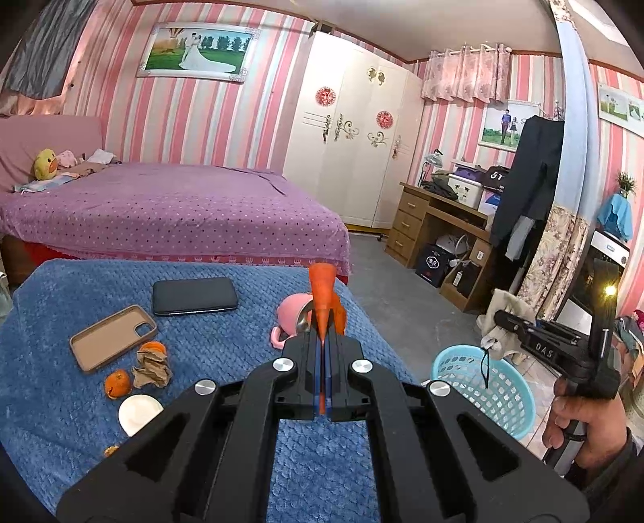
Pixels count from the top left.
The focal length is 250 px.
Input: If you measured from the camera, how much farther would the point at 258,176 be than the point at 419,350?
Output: 85.0 centimetres, approximately.
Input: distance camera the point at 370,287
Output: I'd estimate 172.0 centimetres.
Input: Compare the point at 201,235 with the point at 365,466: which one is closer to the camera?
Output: That's the point at 365,466.
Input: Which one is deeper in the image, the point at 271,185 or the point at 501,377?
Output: The point at 271,185 is further.
